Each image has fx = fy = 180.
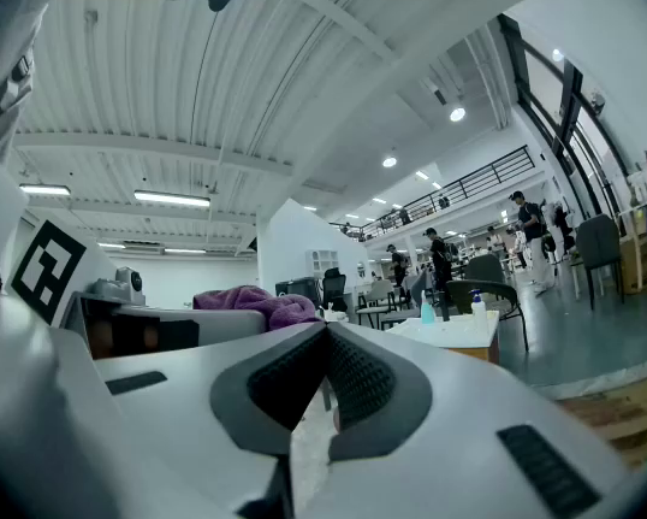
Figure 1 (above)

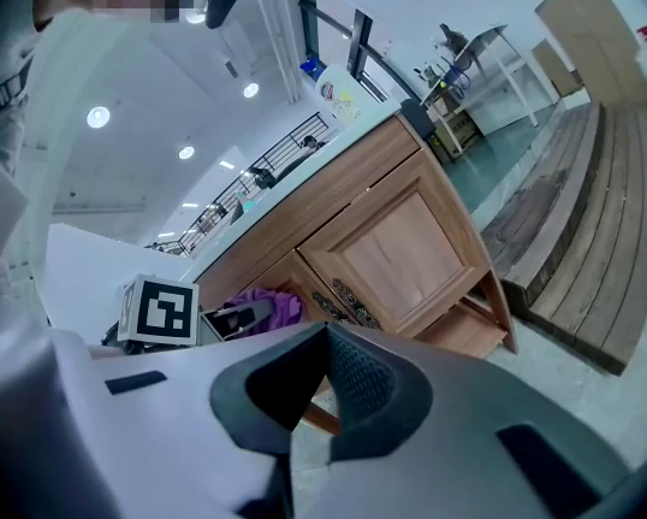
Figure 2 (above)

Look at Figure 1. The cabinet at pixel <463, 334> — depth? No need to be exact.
About 0.7 m.

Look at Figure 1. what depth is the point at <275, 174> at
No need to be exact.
It's about 2.3 m away.

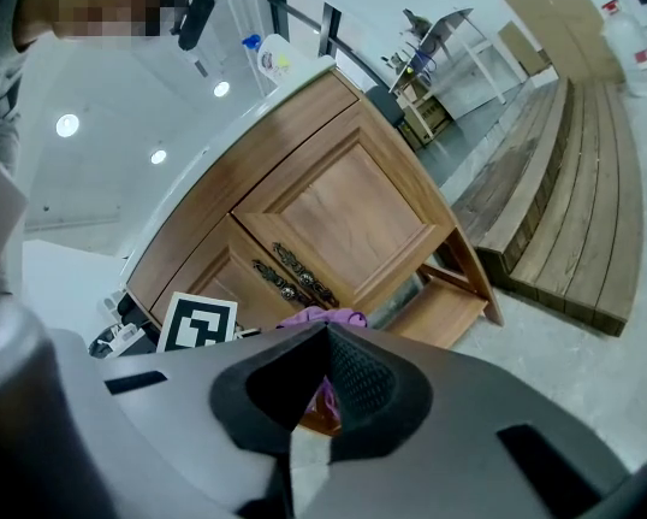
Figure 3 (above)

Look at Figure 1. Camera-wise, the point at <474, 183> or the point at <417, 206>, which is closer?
Pretty sure it's the point at <474, 183>.

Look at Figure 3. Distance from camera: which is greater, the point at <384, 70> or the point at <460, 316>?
The point at <384, 70>, I'd say.

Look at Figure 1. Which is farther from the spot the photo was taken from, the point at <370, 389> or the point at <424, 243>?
It would be the point at <424, 243>.

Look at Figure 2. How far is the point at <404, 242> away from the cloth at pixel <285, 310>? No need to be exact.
It's about 0.2 m.

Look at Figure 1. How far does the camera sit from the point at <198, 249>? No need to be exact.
Close to 4.8 m.

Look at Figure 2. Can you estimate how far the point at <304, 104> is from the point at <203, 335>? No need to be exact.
~7.0 m

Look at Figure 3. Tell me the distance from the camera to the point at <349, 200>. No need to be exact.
Its depth is about 0.3 m.

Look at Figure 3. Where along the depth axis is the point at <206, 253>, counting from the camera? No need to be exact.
Looks like 0.3 m.

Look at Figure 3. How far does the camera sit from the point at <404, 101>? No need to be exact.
Maybe 1.5 m.

